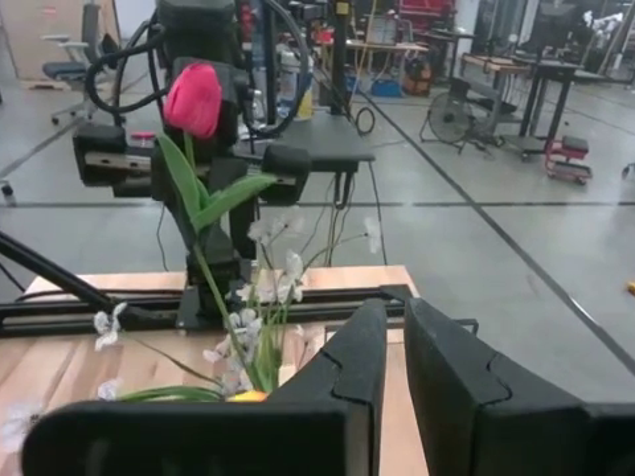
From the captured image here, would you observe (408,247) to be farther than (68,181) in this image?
No

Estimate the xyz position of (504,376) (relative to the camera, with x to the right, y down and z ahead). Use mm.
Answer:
(29, 21, 64)

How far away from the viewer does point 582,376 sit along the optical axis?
181.4 centimetres

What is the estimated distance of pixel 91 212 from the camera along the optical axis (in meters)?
2.966

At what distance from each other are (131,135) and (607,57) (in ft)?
18.273

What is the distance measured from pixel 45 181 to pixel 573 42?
15.846ft

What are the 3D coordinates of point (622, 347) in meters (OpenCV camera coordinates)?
(1.503, 0.539, 1.980)

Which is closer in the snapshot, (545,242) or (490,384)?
(490,384)

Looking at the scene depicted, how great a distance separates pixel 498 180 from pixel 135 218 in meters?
2.975

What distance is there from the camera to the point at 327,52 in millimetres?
1519

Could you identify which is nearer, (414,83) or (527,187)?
(527,187)

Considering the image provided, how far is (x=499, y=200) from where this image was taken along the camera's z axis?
3.395m

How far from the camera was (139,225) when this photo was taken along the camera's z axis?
284.0 cm

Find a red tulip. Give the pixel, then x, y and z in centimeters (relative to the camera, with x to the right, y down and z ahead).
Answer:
[193,98], at (-8.2, -9.3, 29.3)

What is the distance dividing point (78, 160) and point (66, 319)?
0.526 m

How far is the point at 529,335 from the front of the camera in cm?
204.5

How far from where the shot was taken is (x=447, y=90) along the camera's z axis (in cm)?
493.0

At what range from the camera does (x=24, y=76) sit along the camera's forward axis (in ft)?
16.174
